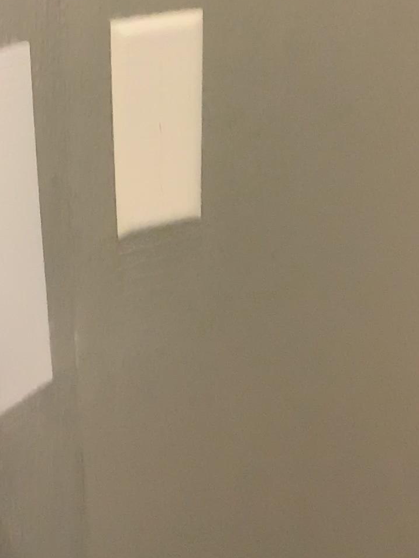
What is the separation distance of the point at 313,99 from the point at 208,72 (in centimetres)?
13

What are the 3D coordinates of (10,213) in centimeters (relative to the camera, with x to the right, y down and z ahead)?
(-17, -5, 77)

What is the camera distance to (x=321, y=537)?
4.19 ft

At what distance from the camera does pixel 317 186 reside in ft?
3.17

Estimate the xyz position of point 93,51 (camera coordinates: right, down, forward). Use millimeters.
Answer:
(-97, -192, 769)

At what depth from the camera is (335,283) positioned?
41.3 inches

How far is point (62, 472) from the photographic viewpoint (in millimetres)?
984

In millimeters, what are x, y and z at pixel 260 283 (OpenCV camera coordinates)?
(53, 4, 985)

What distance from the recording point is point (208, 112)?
0.85 meters

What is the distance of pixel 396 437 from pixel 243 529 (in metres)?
0.23

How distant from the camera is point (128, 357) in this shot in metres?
0.95

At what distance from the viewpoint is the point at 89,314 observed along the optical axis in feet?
2.96

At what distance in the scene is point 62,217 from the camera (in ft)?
2.69

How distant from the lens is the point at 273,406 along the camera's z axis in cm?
110
